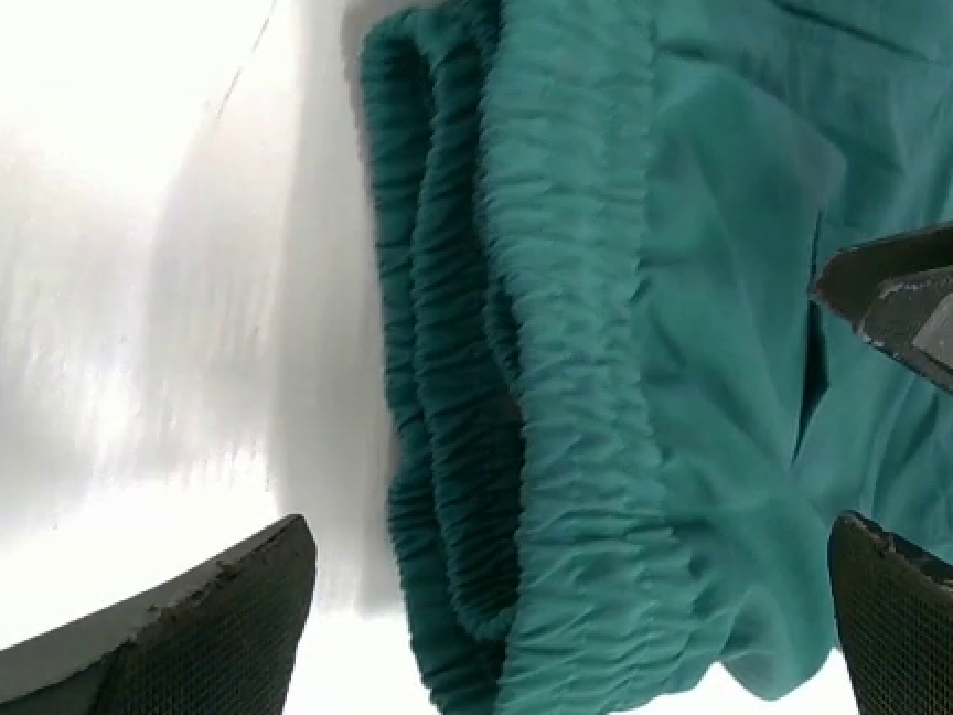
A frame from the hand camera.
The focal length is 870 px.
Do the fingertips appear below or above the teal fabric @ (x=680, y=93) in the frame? below
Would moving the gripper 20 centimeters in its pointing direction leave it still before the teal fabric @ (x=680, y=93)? no
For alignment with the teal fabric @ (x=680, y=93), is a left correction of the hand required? no
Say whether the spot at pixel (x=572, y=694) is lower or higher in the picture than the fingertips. lower
